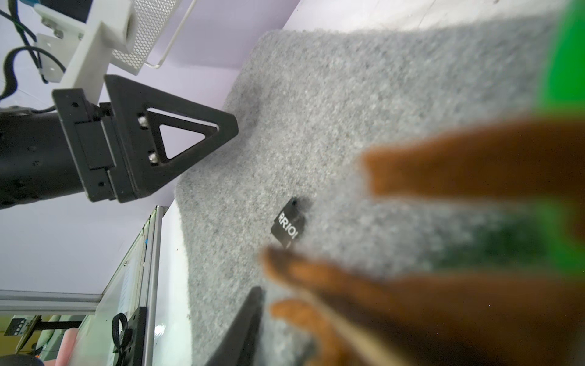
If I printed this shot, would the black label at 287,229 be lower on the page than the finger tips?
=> no
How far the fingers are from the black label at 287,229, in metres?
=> 0.042
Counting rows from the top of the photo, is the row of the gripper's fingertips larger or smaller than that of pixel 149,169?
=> larger
